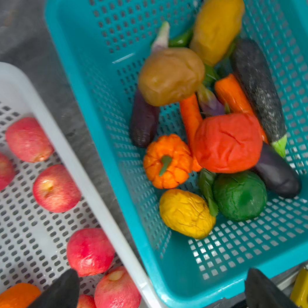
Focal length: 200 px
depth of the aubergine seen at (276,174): 258 millimetres
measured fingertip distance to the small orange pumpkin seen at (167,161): 166 millimetres
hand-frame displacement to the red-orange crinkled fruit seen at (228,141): right: 72 millimetres, up: 18 millimetres and forward: 133 millimetres
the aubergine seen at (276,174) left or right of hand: right
